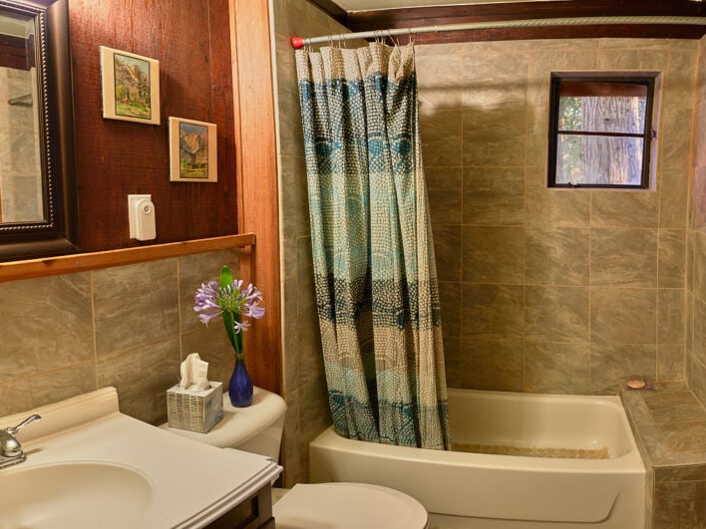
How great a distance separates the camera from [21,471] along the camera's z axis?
4.24 feet

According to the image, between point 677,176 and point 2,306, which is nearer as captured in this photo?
point 2,306

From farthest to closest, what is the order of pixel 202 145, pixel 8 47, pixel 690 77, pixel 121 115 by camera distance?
pixel 690 77 > pixel 202 145 > pixel 121 115 > pixel 8 47

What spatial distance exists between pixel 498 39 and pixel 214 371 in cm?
205

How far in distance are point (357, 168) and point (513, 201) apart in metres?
1.04

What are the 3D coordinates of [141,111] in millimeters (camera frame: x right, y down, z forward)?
(-615, -446, 1722)

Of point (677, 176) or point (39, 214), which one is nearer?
point (39, 214)

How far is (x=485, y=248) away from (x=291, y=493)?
5.22 ft

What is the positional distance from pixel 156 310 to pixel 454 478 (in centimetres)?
128

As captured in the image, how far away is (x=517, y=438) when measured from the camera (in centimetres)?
300

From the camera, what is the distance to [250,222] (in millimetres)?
2153

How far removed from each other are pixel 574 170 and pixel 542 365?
101 cm

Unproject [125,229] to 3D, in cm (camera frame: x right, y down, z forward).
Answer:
(-65, -10, 170)

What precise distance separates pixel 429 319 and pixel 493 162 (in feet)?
3.52

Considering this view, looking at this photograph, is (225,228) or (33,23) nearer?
(33,23)

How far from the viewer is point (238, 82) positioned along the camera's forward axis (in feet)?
6.93

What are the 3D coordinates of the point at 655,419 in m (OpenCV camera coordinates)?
(1.27, 0.65, 2.43)

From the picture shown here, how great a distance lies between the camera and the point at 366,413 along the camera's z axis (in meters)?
2.39

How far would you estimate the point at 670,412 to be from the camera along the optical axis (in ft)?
8.15

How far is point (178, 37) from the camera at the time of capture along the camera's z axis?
1851 millimetres

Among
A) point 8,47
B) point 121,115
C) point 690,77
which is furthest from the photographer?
point 690,77

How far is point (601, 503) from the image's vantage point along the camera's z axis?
7.15ft

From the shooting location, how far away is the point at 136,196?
1727 millimetres
